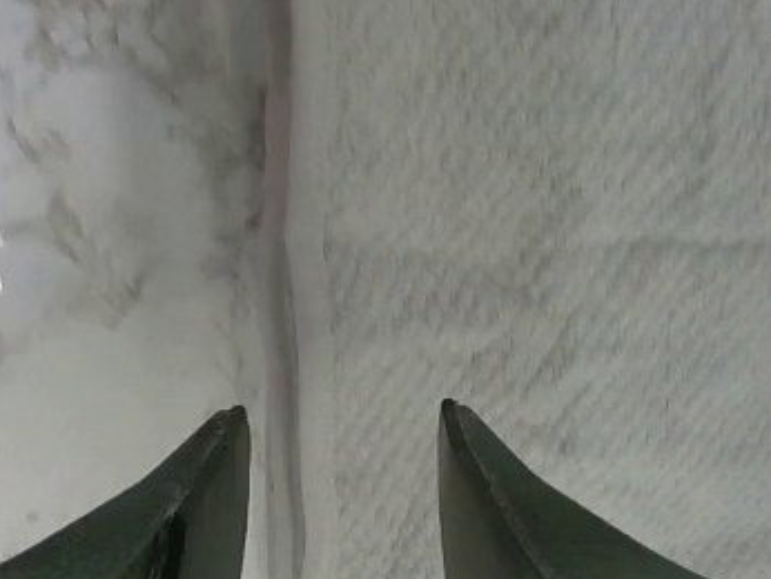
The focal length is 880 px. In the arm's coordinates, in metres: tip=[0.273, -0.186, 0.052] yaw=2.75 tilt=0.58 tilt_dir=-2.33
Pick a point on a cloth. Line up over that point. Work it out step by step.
Cloth: at (671, 108)
Going straight down, the gripper lands at: (296, 345)
Gap right in the image: about 0.081 m
Gap up in the image: about 0.048 m
Image right, in the arm's axes = (cos(yaw), sin(yaw)) = (cos(2.75), sin(2.75)) = (-0.924, 0.382)
Image up, in the arm's axes = (-sin(yaw), cos(yaw)) = (-0.382, -0.924)
Move = gap right * image right + gap up * image up = 0.081 * (-0.924, 0.382) + 0.048 * (-0.382, -0.924) = (-0.093, -0.013) m
Target = tip + move = (0.273, -0.186) + (-0.093, -0.013) = (0.180, -0.199) m
Length of the move = sqrt((-0.093)^2 + (-0.013)^2) = 0.094 m
Lined up to begin with (within 0.02 m)? 0.094 >= 0.02, so no
